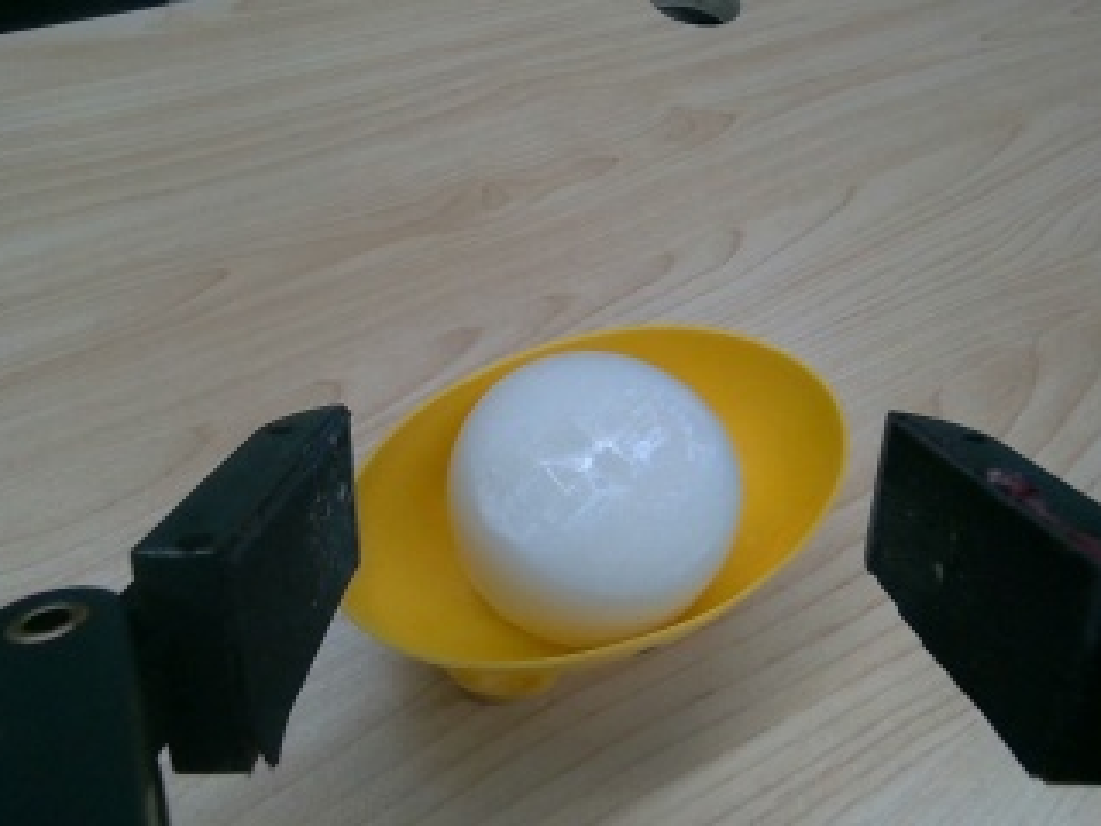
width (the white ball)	6.2 cm
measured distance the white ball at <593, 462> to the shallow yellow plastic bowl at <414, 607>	5.2 cm
